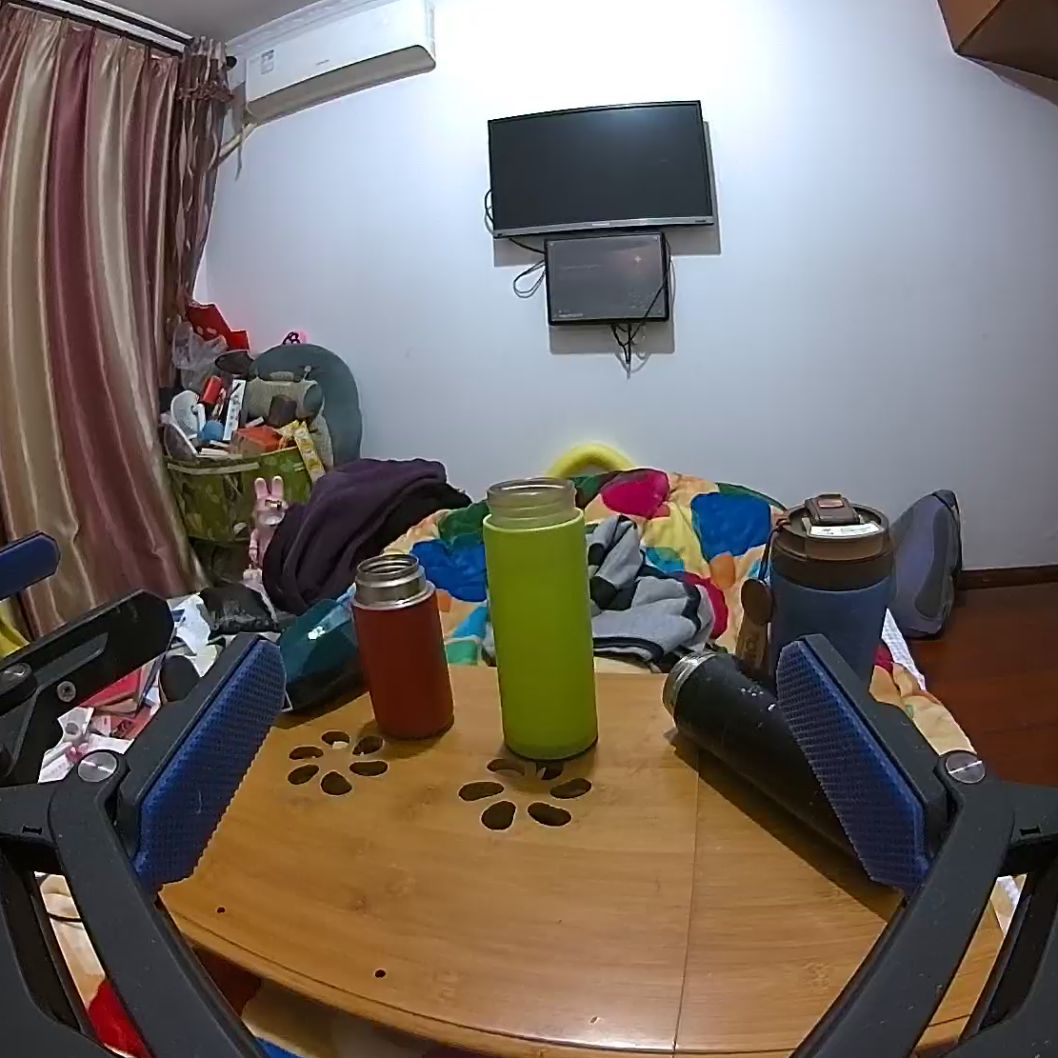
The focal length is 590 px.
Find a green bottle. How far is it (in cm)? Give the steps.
Location: (536, 538)
Edge pixels: (491, 623), (590, 616)
Apparent span = √((590 − 491)² + (623 − 616)²) = 99 px
Physical span ≈ 6.0 cm
Depth = focal length × physical span ÷ apparent span = 590 × 6.0 ÷ 99 = 35.8 cm
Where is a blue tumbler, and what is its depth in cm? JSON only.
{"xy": [832, 551], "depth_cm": 30.0}
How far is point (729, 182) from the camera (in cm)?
169.8
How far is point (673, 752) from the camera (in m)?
0.351
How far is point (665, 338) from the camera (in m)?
1.881
